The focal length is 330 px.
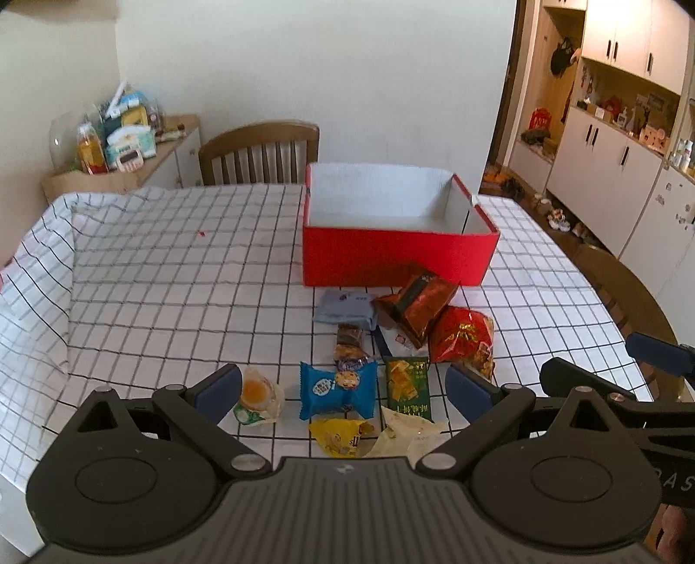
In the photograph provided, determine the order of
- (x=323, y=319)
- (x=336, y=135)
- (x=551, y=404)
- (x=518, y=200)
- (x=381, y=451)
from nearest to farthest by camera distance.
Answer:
1. (x=551, y=404)
2. (x=381, y=451)
3. (x=323, y=319)
4. (x=336, y=135)
5. (x=518, y=200)

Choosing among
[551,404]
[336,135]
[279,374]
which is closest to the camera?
[551,404]

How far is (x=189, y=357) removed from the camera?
1.216 ft

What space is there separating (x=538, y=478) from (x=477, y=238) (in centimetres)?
41.2

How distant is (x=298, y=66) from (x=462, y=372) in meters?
1.266

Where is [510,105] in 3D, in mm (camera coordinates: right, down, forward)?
(1617, -1783, 2490)

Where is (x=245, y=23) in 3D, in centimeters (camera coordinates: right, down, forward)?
(-36.2, -97.3, 85.3)

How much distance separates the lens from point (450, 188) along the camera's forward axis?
0.586 metres

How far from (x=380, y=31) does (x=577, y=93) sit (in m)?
1.948

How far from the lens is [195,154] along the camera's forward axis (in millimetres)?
1073

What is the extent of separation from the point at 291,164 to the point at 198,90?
50.7 centimetres

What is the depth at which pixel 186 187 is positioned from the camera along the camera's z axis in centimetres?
101.9

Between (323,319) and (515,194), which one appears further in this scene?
(515,194)

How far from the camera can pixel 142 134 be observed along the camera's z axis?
0.749 metres

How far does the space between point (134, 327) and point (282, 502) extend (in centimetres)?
45.1

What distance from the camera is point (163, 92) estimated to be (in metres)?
0.983

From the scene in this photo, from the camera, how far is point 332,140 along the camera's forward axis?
1.251m

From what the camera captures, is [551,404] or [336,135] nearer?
[551,404]

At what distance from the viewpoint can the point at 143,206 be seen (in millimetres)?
632

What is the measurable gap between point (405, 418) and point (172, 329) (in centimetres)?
31.9

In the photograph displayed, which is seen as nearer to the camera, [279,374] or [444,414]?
[444,414]

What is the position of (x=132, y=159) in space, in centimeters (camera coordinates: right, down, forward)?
(-58.6, -36.0, 71.0)

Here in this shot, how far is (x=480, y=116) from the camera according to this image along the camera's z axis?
120.1 cm
